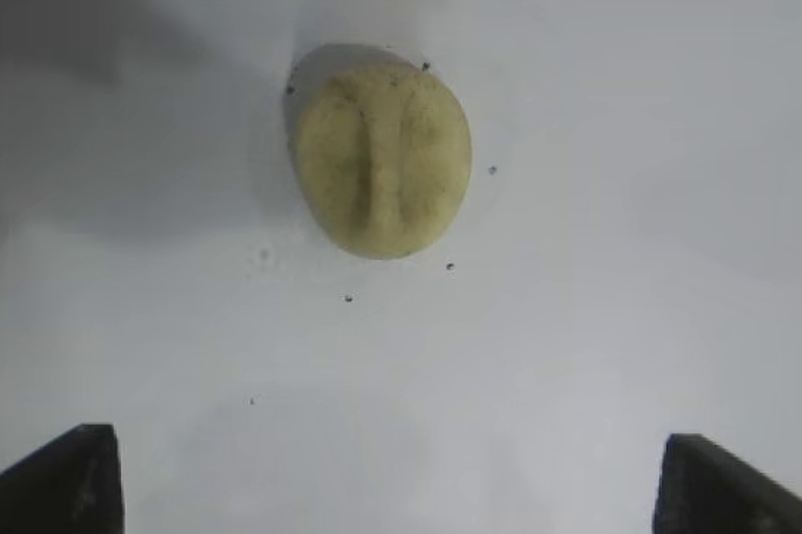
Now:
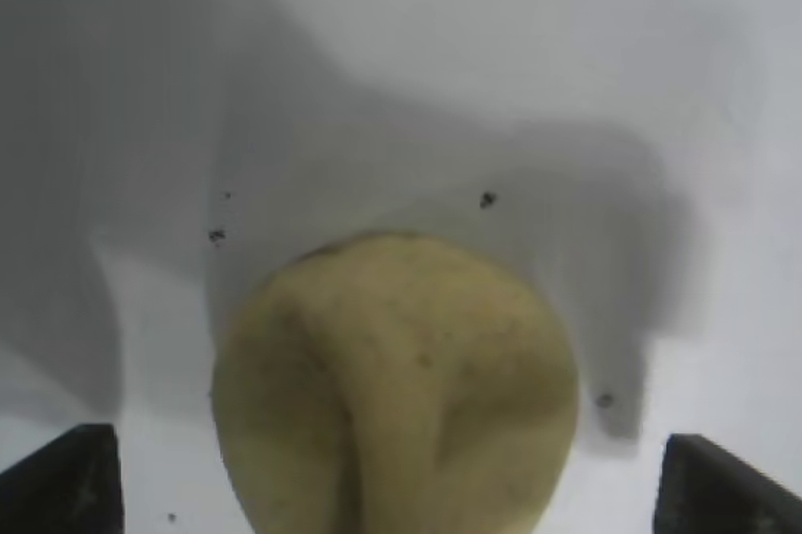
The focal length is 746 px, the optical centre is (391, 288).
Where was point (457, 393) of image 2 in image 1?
[410, 112]
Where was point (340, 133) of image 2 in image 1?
[352, 29]
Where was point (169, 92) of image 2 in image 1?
[269, 11]
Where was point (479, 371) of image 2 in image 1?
[420, 107]
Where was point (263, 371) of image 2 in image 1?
[321, 111]
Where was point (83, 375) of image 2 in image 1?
[221, 158]
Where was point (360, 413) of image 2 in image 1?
[367, 112]
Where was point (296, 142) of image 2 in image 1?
[331, 34]
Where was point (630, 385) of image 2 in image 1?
[506, 159]
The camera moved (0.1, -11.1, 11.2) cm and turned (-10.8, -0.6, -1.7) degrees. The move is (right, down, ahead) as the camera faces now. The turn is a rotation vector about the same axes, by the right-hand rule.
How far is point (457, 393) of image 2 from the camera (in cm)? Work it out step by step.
In image 1: (410, 112)
Lens distortion: small
With the camera's turn undone = (410, 112) rotated by (10.8, 0.6, 1.7) degrees = (427, -45)
Disparity in y = -45 - 393 = -438 px
Pixels from centre = -45 - 288 = -333 px
Depth = (focal length · move down - pixels from centre · move ahead) / disparity = (746 · (-11.1) - (-333) · 11.2) / (-438) = (-8280.6 - (-3729.6)) / (-438) = -4551 / (-438) = 10.4 cm
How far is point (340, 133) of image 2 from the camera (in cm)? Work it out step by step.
In image 1: (352, 29)
Lens distortion: small
With the camera's turn undone = (352, 29) rotated by (10.8, 0.6, 1.7) degrees = (367, -143)
Disparity in y = -143 - 133 = -276 px
Pixels from centre = -143 - 288 = -431 px
Depth = (focal length · move down - pixels from centre · move ahead) / disparity = (746 · (-11.1) - (-431) · 11.2) / (-276) = (-8280.6 - (-4827.2)) / (-276) = -3453.4 / (-276) = 12.5 cm
